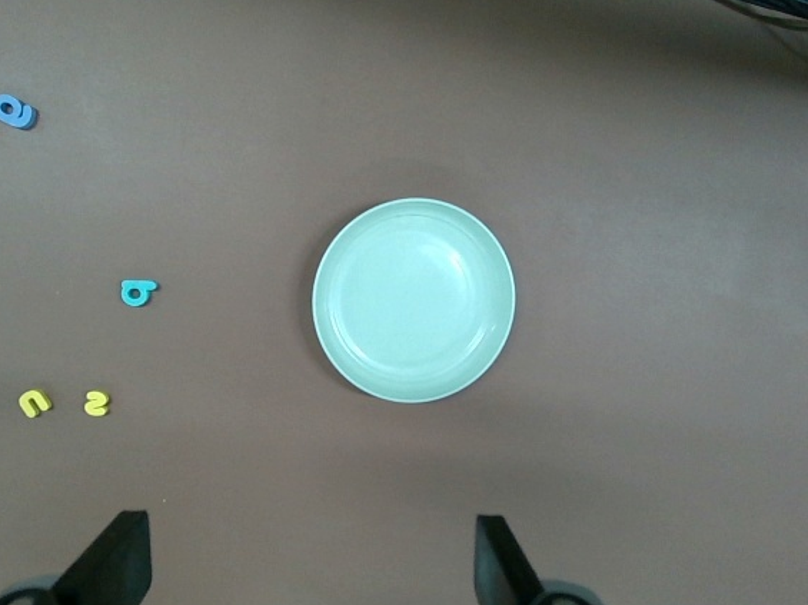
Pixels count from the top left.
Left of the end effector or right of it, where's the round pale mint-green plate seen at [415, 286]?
Right
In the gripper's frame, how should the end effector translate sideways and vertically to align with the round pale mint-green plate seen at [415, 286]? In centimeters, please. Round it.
Right: 8 centimetres and up: 5 centimetres
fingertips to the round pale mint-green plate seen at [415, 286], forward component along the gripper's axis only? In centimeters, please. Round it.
Roughly 40 centimetres
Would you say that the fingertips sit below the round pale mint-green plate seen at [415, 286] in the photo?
Yes
